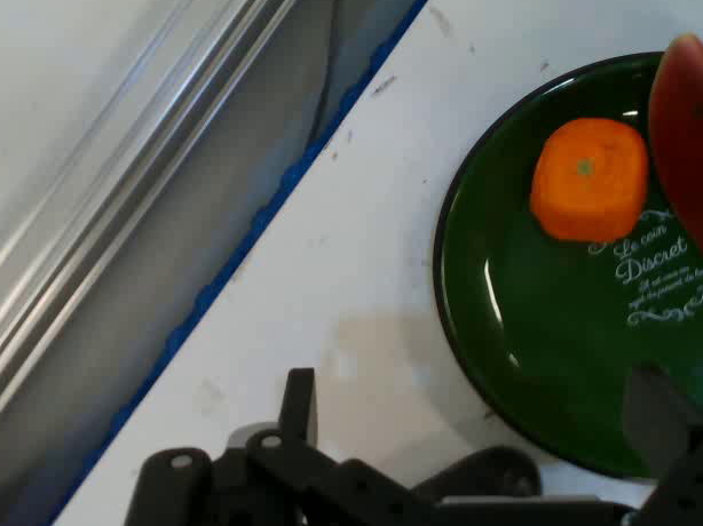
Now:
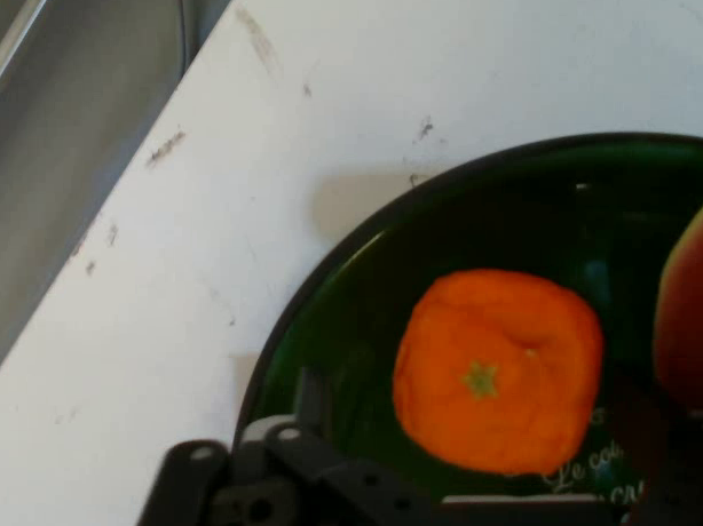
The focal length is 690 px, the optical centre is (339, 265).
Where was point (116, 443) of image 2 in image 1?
[358, 244]
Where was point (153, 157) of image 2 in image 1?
[381, 88]
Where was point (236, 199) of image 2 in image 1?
[430, 107]
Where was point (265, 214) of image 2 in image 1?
[447, 114]
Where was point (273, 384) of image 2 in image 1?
[458, 194]
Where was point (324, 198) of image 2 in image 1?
[482, 103]
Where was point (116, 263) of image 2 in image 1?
[358, 147]
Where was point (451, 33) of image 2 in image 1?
[553, 15]
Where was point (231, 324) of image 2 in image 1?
[427, 174]
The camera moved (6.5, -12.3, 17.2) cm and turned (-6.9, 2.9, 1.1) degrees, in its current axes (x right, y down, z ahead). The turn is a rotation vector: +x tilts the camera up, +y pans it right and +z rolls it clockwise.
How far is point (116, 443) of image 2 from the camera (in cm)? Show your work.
Same point in image 1: (358, 244)
Lens distortion: small
With the camera's turn undone = (358, 244) rotated by (6.9, -2.9, -1.1) degrees = (322, 160)
Disparity in y = 160 − 443 = -283 px
Pixels from centre = 160 − 265 = -105 px
Depth = (focal length × move down − pixels from centre × move ahead) ÷ disparity = (690 × (-12.3) − (-105) × 17.2) ÷ (-283) = (-8487 − (-1806)) ÷ (-283) = -6681 ÷ (-283) = 23.6 cm
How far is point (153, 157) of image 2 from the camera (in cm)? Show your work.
Same point in image 1: (381, 88)
Lens distortion: small
With the camera's turn undone = (381, 88) rotated by (6.9, -2.9, -1.1) degrees = (343, -4)
Disparity in x = 343 − 153 = 190 px
Pixels from centre = 343 − 339 = 4 px
Depth = (focal length × move right − pixels from centre × move ahead) ÷ disparity = (690 × 6.5 − 4 × 17.2) ÷ 190 = (4485 − 68.8) ÷ 190 = 4416.2 ÷ 190 = 23.2 cm
